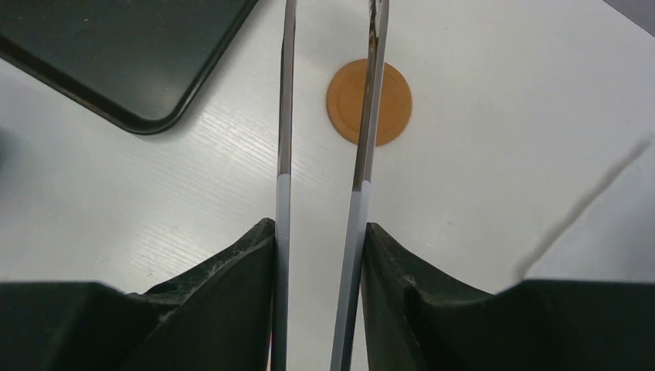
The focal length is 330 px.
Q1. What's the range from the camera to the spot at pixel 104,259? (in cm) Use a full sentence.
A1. The range from the camera to the spot at pixel 104,259 is 31.0 cm.

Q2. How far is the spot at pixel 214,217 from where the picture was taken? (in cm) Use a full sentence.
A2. The distance from the camera to the spot at pixel 214,217 is 32.4 cm.

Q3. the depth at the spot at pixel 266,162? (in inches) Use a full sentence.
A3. The distance from the camera to the spot at pixel 266,162 is 13.0 in.

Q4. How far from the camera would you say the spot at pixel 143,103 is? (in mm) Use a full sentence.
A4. The distance from the camera to the spot at pixel 143,103 is 313 mm.

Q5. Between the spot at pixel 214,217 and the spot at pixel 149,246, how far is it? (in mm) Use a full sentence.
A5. The direct distance between the spot at pixel 149,246 and the spot at pixel 214,217 works out to 66 mm.

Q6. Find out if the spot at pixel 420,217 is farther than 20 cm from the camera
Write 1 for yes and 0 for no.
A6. 1

